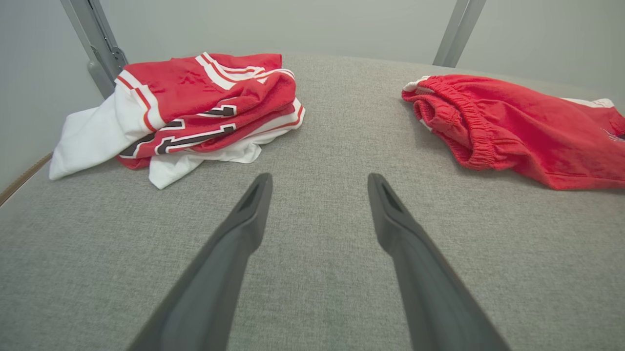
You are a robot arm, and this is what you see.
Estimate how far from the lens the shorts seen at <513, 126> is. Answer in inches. approx. 8.7 in
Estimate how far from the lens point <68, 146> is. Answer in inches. approx. 7.9 in
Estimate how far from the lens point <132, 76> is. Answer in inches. approx. 9.6 in
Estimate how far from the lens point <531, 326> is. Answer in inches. approx. 5.7 in
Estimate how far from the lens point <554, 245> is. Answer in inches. approx. 6.9 in
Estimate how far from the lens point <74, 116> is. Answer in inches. approx. 9.0 in
